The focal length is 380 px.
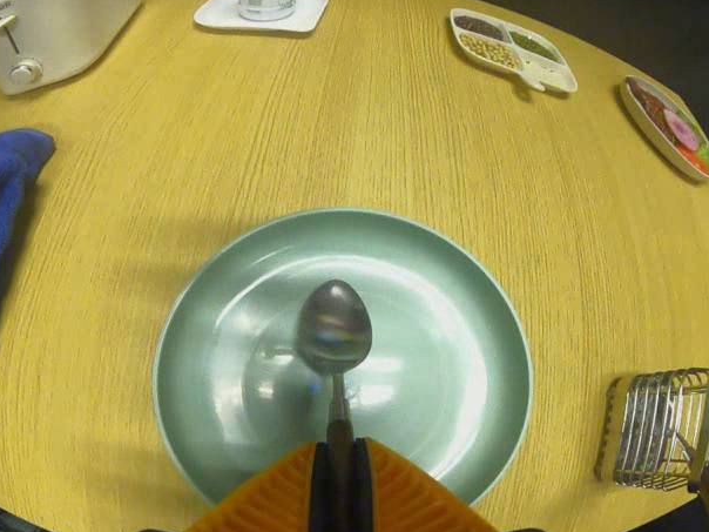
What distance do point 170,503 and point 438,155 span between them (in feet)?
1.076

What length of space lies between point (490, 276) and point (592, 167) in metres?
0.243

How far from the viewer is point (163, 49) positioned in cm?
27.7

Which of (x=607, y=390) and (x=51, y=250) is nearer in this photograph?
(x=51, y=250)

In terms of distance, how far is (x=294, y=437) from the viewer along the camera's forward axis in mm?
173

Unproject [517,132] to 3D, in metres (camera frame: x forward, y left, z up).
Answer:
(0.316, -0.155, 0.148)

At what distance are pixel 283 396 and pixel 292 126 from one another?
0.700 ft

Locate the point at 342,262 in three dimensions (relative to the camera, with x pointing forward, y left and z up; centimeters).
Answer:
(21.0, 0.7, 0.2)

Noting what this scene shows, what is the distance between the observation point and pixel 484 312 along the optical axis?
209mm

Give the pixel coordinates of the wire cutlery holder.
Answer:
[670,428]

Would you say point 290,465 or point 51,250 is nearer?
point 290,465

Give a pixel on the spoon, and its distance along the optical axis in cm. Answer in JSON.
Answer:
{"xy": [336, 329], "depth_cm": 18.5}

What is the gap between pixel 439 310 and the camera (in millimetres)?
213

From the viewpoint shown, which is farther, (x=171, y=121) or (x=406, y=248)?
(x=171, y=121)

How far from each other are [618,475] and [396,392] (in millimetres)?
194

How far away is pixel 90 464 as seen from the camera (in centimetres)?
14.8

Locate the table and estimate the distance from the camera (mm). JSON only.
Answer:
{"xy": [312, 129], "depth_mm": 265}

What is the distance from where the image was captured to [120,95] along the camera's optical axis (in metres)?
0.247

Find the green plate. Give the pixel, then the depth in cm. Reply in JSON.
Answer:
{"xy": [453, 423], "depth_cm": 19.2}

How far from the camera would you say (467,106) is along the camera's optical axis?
0.315m

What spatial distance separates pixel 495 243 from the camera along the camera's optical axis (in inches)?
10.20
